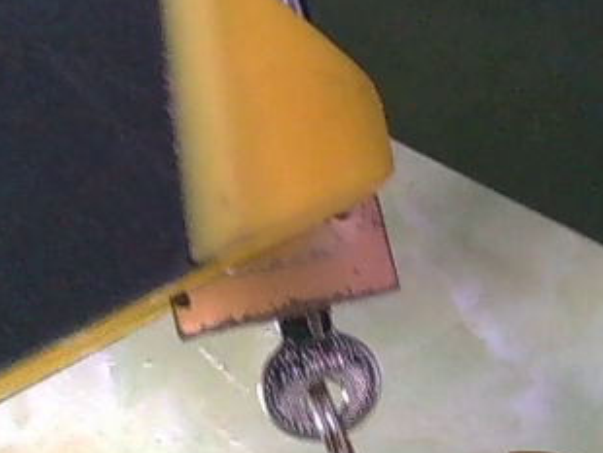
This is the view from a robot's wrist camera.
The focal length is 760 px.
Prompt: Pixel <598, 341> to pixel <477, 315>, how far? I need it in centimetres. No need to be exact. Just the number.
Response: 3

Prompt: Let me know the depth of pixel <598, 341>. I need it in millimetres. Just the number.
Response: 190

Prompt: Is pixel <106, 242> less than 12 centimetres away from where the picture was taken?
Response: yes

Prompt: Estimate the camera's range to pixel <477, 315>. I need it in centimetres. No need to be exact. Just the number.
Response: 19

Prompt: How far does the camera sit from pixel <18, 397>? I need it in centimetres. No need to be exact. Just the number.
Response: 19

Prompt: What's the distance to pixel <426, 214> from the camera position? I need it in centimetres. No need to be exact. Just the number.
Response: 20

